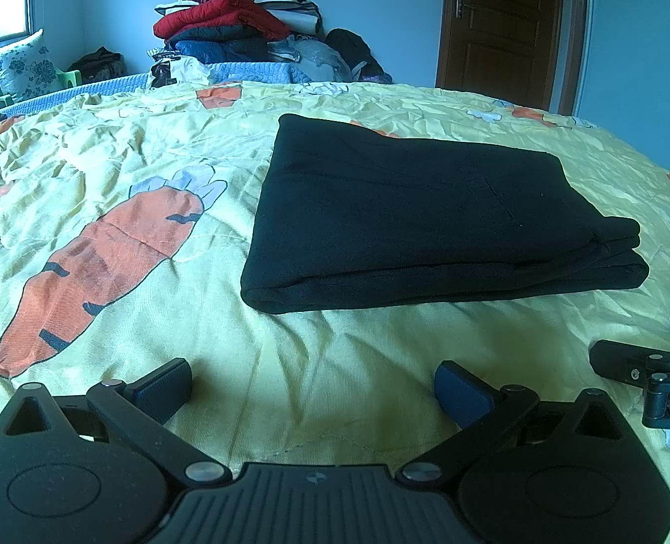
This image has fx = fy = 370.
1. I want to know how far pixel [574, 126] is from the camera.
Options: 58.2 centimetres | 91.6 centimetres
58.2 centimetres
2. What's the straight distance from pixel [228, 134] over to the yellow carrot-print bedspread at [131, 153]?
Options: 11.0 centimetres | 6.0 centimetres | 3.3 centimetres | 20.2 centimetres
11.0 centimetres
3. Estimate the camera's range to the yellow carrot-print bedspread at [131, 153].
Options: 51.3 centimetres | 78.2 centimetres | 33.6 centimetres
33.6 centimetres
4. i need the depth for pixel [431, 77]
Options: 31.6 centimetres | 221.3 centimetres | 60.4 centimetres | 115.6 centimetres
221.3 centimetres
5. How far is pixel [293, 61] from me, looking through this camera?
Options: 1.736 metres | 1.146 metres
1.736 metres
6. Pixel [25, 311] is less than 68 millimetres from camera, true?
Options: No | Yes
No
